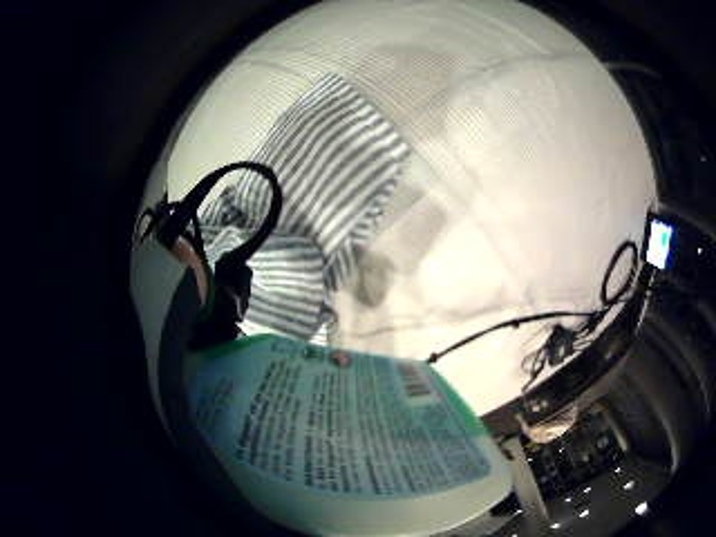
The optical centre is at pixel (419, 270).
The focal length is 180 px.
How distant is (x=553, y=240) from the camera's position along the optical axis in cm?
20.4

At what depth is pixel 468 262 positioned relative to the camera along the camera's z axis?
0.210 metres

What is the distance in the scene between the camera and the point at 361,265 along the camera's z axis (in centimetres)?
20.5

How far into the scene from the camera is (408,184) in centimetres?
17.4

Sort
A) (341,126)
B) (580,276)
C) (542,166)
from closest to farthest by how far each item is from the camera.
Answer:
(341,126) < (542,166) < (580,276)

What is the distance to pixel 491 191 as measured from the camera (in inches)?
7.08

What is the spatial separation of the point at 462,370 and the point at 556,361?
200 mm

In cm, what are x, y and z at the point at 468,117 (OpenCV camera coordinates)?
(5.2, -16.4, 14.5)

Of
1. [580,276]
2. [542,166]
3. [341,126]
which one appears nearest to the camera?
[341,126]

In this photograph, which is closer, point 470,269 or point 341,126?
point 341,126

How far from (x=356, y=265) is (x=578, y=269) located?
332 mm

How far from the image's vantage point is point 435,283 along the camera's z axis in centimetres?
21.7

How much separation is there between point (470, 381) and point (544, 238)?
0.284 metres

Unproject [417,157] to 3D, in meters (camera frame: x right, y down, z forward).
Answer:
(-0.003, -0.115, 0.164)

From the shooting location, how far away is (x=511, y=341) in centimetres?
26.7

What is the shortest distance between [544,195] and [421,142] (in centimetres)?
16.0

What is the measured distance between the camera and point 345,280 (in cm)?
20.9

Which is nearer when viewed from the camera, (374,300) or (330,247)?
(330,247)

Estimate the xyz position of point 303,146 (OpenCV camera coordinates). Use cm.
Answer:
(-10.8, -11.5, 12.0)

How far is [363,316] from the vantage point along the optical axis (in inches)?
9.05

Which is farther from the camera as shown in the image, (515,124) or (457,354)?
(457,354)

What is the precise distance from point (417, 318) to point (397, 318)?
0.026 metres

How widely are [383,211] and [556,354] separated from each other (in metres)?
0.383
